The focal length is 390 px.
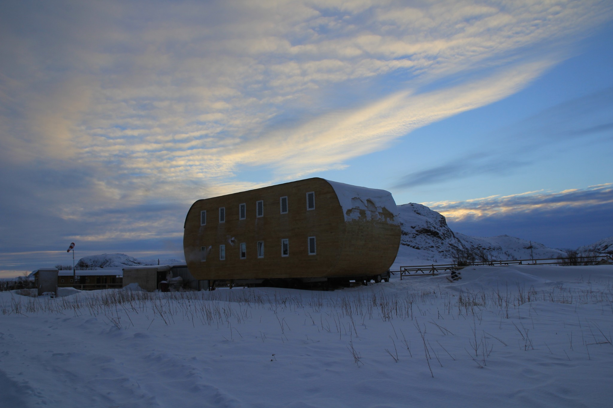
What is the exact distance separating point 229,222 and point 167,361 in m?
24.7

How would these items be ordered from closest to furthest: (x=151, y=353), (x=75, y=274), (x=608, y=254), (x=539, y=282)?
(x=151, y=353)
(x=539, y=282)
(x=608, y=254)
(x=75, y=274)

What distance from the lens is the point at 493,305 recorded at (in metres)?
12.8

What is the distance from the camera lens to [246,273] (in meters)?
29.1

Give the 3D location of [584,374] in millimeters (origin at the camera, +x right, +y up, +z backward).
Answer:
(3483, -2137, -4920)

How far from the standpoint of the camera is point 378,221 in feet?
89.5

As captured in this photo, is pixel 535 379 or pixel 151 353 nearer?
pixel 535 379

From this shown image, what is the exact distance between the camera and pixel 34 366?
6.17 meters

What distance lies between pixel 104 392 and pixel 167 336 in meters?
3.50

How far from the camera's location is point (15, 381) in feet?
17.1

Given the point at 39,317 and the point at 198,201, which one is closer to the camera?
the point at 39,317

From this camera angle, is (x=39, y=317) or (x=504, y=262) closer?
(x=39, y=317)

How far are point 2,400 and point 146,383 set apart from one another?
1573mm

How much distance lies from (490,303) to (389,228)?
14.7 m

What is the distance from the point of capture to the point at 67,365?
20.5ft

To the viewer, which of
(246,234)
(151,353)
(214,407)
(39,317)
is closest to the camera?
(214,407)

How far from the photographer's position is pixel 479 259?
240 feet

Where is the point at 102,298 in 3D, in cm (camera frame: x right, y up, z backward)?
(-925, -432, -1781)

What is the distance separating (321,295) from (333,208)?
18.4ft

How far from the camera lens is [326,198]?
82.9ft

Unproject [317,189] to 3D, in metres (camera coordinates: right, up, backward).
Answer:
(0.74, 0.92, -25.75)

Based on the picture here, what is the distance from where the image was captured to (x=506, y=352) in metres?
6.21

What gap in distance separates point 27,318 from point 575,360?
1443 cm
